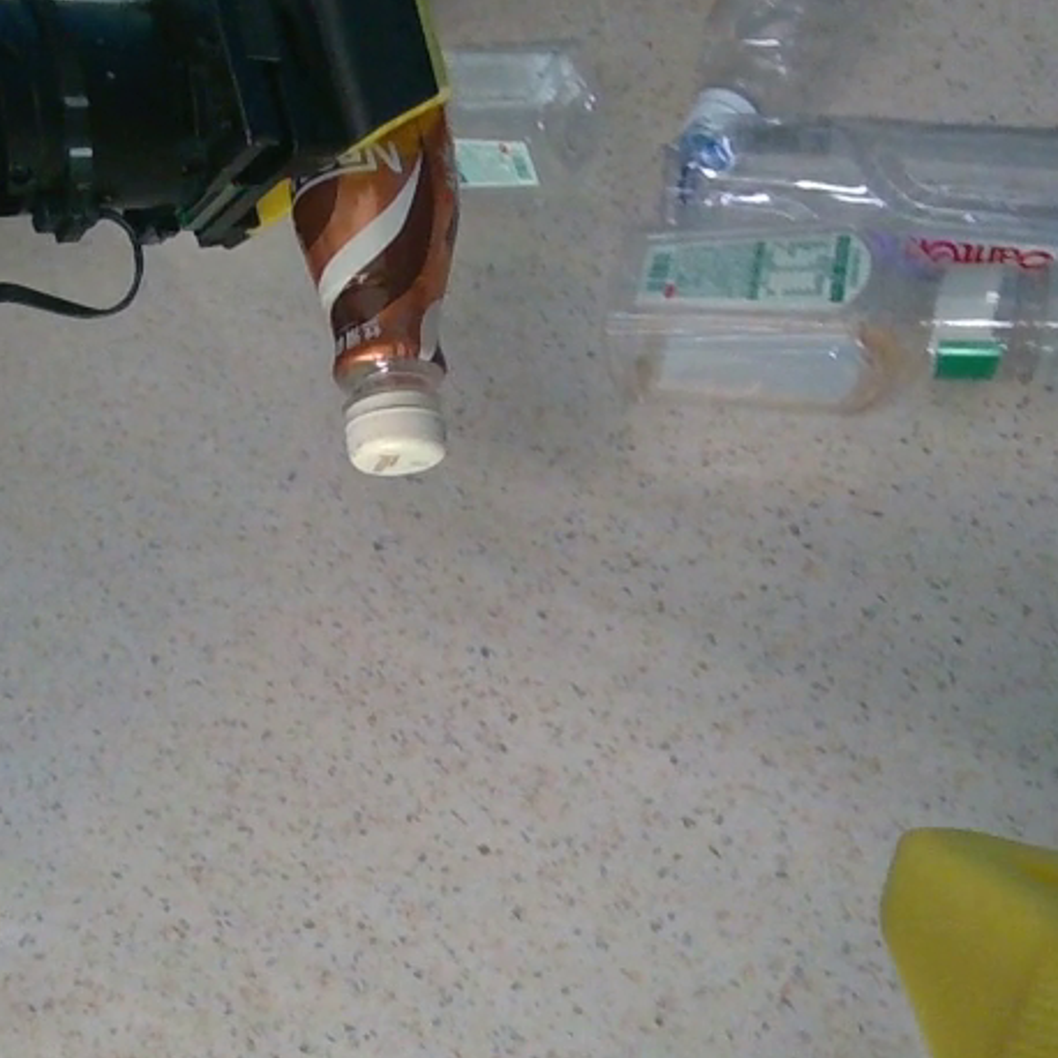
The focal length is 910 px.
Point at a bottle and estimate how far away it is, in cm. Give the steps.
Pixel: (788, 317)
Endpoints: (854, 408), (866, 243)
Span in the image = sqrt((866 - 854)^2 + (408 - 243)^2) = 165 px
Actual span: about 5.9 cm
Distance from the camera = focal length * actual span / span in the image = 910 * 5.9 / 165 = 32.5 cm
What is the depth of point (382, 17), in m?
0.26
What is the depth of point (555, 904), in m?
0.30
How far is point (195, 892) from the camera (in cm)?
34.8
